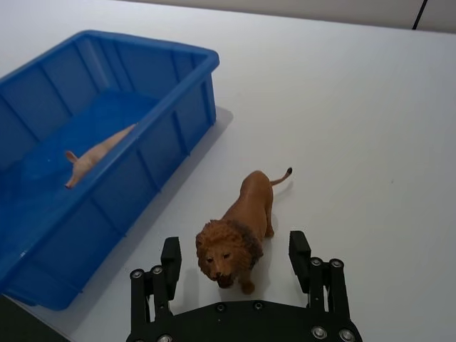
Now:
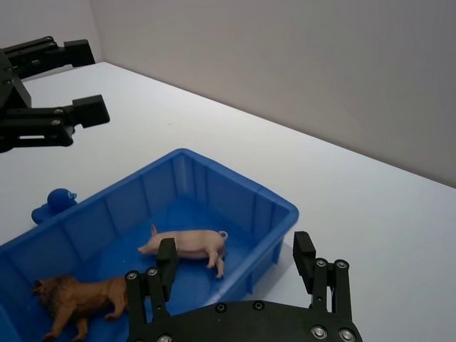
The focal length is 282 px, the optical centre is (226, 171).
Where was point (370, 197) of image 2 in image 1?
[305, 50]
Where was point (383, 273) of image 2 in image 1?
[321, 108]
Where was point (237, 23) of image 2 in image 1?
out of view
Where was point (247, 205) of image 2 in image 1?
[169, 71]
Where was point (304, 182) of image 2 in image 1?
[236, 52]
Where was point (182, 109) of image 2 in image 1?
[95, 16]
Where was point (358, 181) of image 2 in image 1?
[292, 39]
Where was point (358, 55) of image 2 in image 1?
out of view
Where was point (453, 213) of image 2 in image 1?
[386, 44]
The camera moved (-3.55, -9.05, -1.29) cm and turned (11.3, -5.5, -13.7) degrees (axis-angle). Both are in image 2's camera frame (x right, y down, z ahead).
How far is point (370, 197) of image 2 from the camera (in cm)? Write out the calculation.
Same point in image 1: (305, 50)
Lens distortion: small
With the camera's turn undone = (305, 50) rotated by (-11.3, 5.5, 13.7) degrees = (349, 132)
Shift in y = 132 - 197 = -65 px
Pixels from centre = 132 - 171 = -39 px
Depth = (focal length × move down - pixels from centre × move ahead) / shift = (282 × (-9.05) - (-39) × (-1.29)) / (-65) = (-2552.1 - 50.31) / (-65) = -2602.41 / (-65) = 40.0 cm
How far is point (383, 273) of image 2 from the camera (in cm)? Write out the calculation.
Same point in image 1: (321, 108)
Lens distortion: small
With the camera's turn undone = (321, 108) rotated by (-11.3, 5.5, 13.7) degrees = (356, 191)
Shift in y = 191 - 273 = -82 px
Pixels from centre = 191 - 171 = 20 px
Depth = (focal length × move down - pixels from centre × move ahead) / shift = (282 × (-9.05) - 20 × (-1.29)) / (-82) = (-2552.1 - (-25.8)) / (-82) = -2526.3 / (-82) = 30.8 cm
